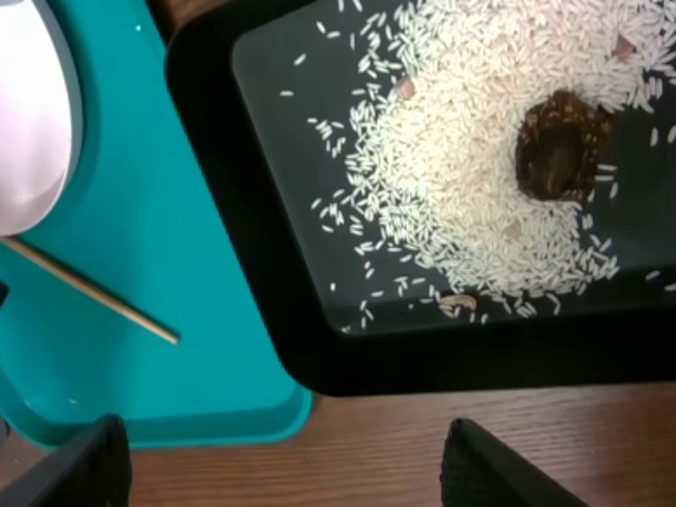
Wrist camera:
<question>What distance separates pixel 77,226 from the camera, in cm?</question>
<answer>~34.6 cm</answer>
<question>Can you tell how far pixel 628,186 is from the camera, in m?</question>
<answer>~0.234 m</answer>
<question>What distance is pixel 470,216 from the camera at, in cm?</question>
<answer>~25.9 cm</answer>
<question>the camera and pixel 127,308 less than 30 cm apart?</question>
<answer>no</answer>
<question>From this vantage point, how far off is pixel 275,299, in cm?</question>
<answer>~28.5 cm</answer>
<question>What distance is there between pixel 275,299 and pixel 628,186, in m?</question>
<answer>~0.163 m</answer>
